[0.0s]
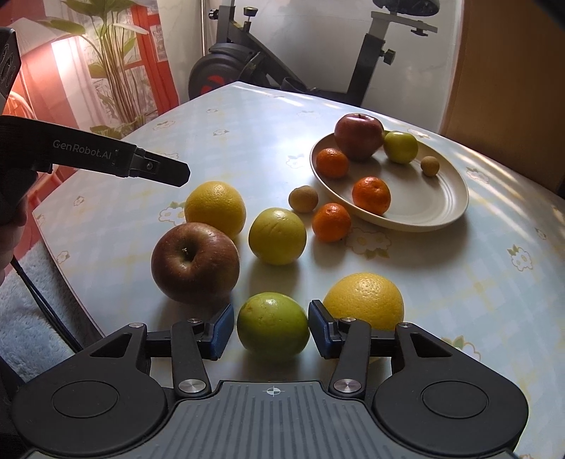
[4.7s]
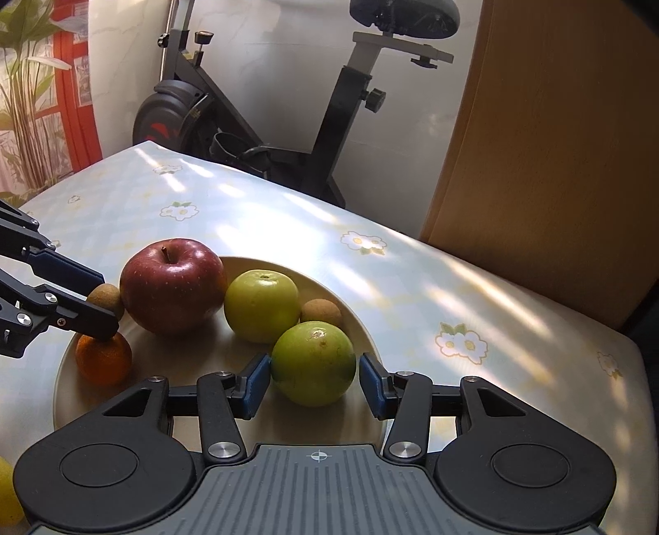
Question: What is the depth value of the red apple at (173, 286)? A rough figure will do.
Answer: 6 inches or so.

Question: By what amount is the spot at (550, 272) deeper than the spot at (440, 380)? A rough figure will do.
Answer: Approximately 3 inches.

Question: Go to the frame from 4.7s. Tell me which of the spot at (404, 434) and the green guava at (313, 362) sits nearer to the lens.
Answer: I'd say the spot at (404, 434).

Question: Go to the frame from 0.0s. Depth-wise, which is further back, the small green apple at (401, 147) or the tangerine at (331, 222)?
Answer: The farther one is the small green apple.

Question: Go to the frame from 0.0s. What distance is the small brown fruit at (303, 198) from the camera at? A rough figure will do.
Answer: It's 10 inches away.

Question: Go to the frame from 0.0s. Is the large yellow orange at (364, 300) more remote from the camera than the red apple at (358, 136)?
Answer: Nope.

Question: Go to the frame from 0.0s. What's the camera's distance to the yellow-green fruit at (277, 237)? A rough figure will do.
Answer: Its depth is about 8 inches.

